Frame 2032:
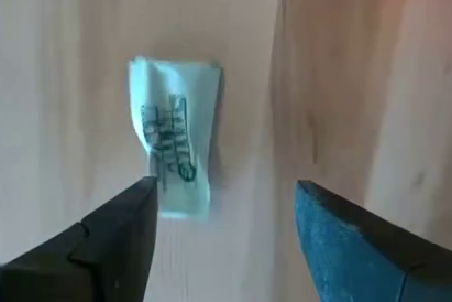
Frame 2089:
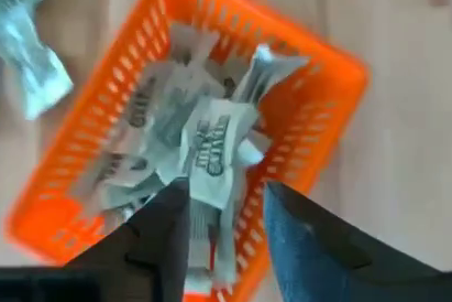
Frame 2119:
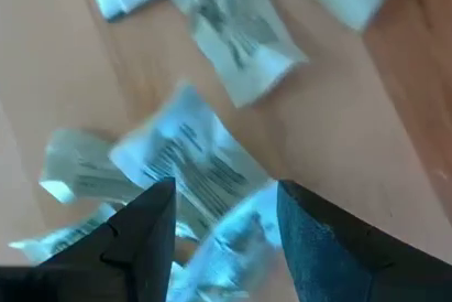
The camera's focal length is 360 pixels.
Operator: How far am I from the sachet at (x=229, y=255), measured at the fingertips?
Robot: 2.0 cm
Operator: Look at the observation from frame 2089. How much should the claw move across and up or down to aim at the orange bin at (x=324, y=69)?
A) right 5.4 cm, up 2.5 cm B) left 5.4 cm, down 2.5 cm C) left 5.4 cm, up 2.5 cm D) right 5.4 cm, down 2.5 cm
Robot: A) right 5.4 cm, up 2.5 cm
